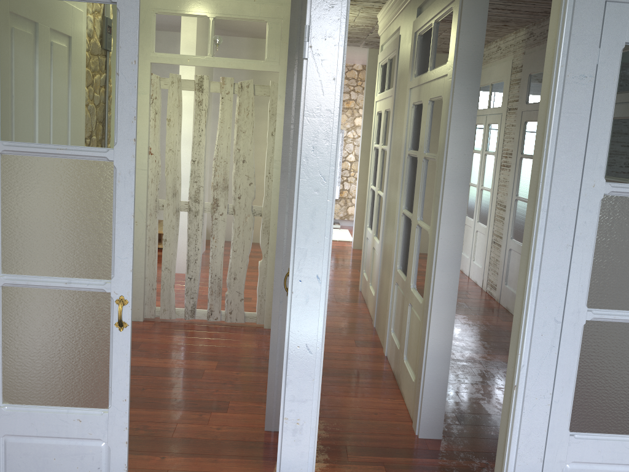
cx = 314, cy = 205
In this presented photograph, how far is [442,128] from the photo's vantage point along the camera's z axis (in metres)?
3.04

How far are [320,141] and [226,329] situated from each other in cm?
327

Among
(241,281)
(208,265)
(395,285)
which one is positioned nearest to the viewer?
(395,285)

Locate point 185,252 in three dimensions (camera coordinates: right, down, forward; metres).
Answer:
(-1.48, 0.54, 6.24)

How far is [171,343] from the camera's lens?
4.27m

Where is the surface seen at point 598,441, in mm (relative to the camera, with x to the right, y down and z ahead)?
(993, 824, 1900)

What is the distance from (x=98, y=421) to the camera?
6.02 ft

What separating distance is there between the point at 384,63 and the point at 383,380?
10.3 feet

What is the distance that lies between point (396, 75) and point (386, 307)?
1958mm

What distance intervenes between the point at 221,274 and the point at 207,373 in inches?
42.7

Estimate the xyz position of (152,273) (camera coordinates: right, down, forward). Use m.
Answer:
(-1.39, 0.59, 4.68)

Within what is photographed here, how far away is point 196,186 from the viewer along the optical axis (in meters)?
4.59

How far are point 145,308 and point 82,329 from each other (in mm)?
3035

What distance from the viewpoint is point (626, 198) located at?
5.91ft

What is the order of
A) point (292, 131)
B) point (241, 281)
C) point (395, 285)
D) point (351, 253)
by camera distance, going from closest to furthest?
point (292, 131), point (395, 285), point (241, 281), point (351, 253)

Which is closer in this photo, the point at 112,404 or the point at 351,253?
the point at 112,404

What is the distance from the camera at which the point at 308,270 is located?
1774mm

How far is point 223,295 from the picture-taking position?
5.57m

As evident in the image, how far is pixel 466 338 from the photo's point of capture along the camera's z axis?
4.83m

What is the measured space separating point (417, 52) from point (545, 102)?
2256 millimetres

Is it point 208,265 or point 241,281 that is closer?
point 241,281

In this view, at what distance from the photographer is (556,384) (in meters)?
1.87

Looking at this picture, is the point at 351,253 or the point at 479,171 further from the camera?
the point at 351,253
